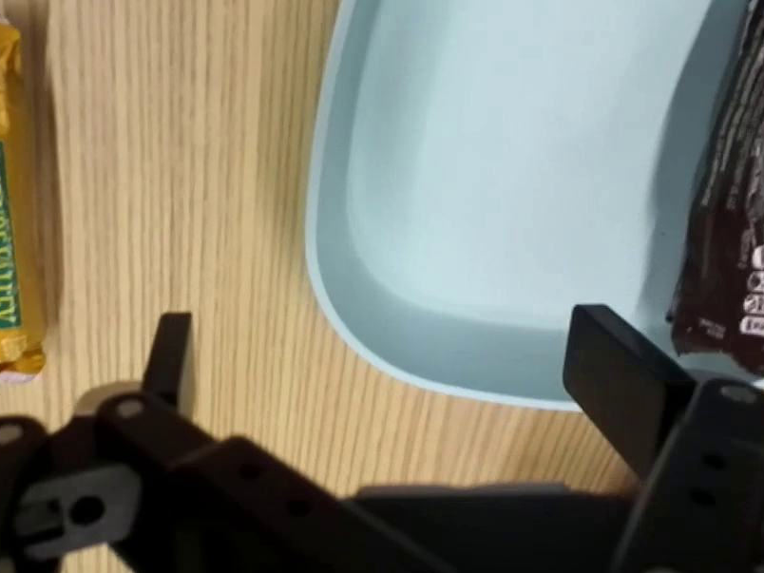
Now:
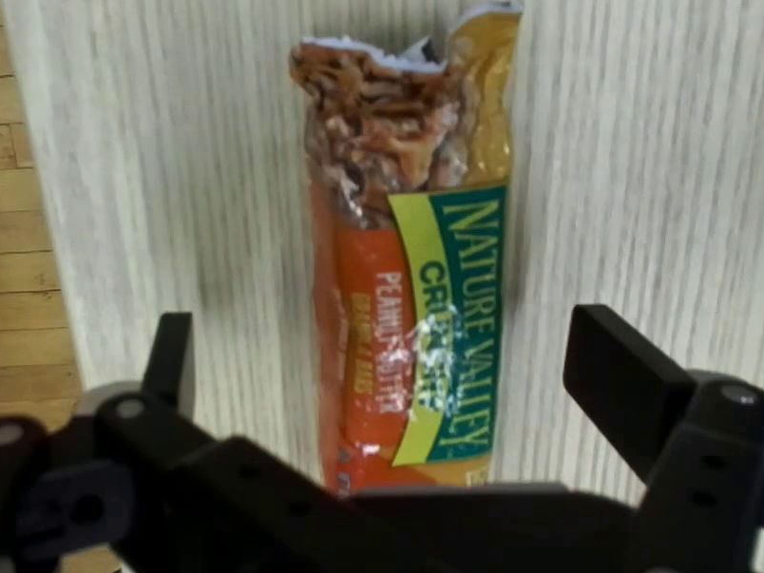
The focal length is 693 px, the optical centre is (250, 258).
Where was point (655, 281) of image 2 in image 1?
[169, 228]
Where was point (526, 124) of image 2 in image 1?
[63, 100]
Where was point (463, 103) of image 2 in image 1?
out of view
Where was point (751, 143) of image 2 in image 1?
[225, 138]
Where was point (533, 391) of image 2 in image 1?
[90, 297]
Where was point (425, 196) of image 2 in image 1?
out of view
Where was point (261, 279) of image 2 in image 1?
out of view
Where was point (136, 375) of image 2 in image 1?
out of view
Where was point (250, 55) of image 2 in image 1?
out of view
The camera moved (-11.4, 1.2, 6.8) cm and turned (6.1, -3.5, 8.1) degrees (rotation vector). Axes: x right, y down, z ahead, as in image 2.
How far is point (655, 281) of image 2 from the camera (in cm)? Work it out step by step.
Match in image 1: (169, 228)
Lens distortion: small
Without the rotation = (169, 228) rotated by (-6.1, 3.5, -8.1) degrees = (213, 310)
Shift in x = 213 - 655 = -442 px
Pixels from centre = 213 - 250 = -37 px
Depth = (focal length * move right - pixels from centre * move ahead) / shift = (693 * (-11.4) - (-37) * 6.8) / (-442) = (-7900.2 - (-251.6)) / (-442) = -7648.6 / (-442) = 17.3 cm
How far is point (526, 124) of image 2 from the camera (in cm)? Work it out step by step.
Match in image 1: (63, 100)
Lens distortion: small
Without the rotation = (63, 100) rotated by (-6.1, 3.5, -8.1) degrees = (96, 202)
Shift in x = 96 - 526 = -430 px
Pixels from centre = 96 - 250 = -154 px
Depth = (focal length * move right - pixels from centre * move ahead) / shift = (693 * (-11.4) - (-154) * 6.8) / (-430) = (-7900.2 - (-1047.2)) / (-430) = -6853 / (-430) = 15.9 cm
